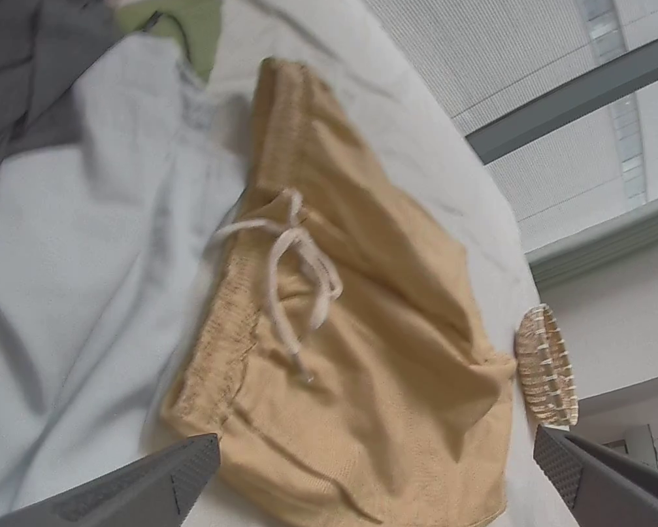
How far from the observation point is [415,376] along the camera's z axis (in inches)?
12.18

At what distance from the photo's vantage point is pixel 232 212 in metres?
0.226

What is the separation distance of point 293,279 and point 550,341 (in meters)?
0.791

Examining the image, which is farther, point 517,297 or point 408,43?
point 408,43

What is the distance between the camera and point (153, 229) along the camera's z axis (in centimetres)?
17.1

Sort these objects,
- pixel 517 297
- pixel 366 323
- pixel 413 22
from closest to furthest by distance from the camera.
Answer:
pixel 366 323 → pixel 517 297 → pixel 413 22

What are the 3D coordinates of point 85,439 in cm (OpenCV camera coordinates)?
(-9.5, 6.6, 10.7)

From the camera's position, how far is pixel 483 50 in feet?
3.482

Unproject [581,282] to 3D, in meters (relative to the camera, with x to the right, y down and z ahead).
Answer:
(1.570, 0.115, 1.761)

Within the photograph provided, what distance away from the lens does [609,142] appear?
118.6cm

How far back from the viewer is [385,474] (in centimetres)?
23.7

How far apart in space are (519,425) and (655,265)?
6.147ft

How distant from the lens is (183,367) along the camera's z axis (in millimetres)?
170

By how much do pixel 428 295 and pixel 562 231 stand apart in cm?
184.0

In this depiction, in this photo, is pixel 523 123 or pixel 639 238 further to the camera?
pixel 639 238

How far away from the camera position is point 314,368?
0.222 meters

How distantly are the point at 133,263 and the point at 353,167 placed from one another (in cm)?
17.4

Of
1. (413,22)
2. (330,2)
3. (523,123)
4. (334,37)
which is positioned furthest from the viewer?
(523,123)

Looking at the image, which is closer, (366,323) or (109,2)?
(109,2)

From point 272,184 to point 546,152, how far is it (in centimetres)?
153.1

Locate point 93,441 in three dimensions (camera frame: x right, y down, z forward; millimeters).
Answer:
(-94, 68, 109)

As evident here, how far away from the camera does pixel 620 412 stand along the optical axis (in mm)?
1643

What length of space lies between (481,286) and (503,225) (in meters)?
0.607
